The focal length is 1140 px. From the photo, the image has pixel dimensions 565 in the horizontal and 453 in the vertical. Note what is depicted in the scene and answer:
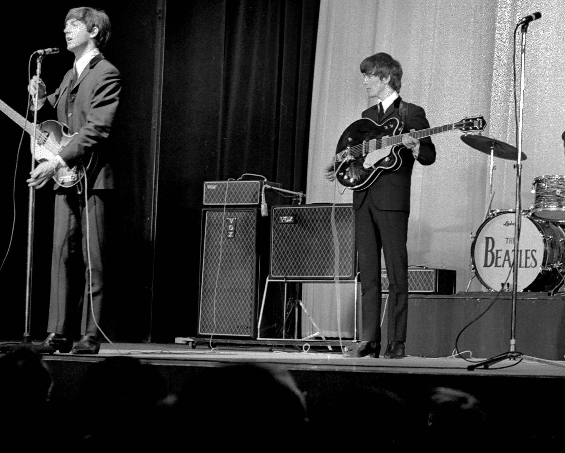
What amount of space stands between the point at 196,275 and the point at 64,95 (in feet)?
9.32

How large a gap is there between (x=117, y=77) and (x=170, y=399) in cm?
262

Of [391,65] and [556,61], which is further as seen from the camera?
[556,61]

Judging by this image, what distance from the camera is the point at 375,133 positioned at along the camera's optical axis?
224 inches

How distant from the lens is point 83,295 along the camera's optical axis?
5600 mm

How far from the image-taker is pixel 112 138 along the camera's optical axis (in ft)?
25.8

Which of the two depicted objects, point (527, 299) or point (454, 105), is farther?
point (454, 105)

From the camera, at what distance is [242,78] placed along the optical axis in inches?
333

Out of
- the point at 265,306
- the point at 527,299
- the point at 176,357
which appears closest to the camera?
the point at 176,357

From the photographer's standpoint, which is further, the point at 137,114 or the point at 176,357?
the point at 137,114

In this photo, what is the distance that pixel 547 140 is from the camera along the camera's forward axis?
773 cm

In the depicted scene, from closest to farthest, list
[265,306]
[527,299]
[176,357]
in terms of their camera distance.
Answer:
[176,357] < [527,299] < [265,306]

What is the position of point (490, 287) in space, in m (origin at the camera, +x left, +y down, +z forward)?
(-1.23, 0.36, 6.64)

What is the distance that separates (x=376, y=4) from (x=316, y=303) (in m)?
2.29

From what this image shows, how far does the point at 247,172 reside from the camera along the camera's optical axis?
8360mm

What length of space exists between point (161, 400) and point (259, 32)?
554 centimetres

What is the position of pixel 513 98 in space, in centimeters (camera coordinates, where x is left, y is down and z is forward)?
(-164, -91, 797)

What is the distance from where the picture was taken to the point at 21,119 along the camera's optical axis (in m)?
5.53

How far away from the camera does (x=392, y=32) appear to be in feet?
27.5

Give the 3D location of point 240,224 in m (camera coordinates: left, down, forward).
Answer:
(0.27, -0.02, 7.50)

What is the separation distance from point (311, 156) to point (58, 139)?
11.1 ft

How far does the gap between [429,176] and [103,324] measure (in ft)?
8.15

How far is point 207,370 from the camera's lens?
9.67ft
